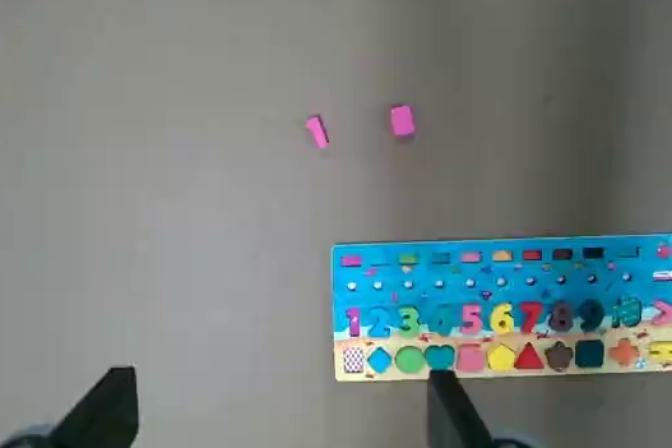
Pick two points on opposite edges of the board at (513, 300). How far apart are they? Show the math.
Physical size ≈ 18.0 cm
Edges: (512, 238), (516, 376)
Size in the image = √((516 - 512)² + (376 - 238)²) = 138 px
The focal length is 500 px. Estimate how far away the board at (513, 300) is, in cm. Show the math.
Distance = focal length · physical size / size in the image = 500 · 18.0 / 138 = 65.2 cm
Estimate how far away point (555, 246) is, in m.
0.615
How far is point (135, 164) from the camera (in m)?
0.609
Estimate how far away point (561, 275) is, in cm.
61.9
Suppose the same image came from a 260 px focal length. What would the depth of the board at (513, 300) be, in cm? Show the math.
Distance = focal length · physical size / size in the image = 260 · 18.0 / 138 = 33.9 cm
